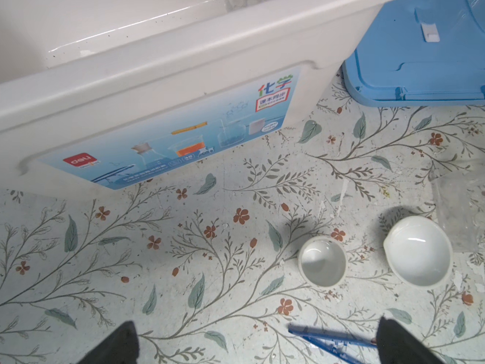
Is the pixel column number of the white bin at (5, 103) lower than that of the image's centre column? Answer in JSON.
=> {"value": "yes"}
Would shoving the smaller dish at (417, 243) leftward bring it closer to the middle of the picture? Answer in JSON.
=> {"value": "yes"}
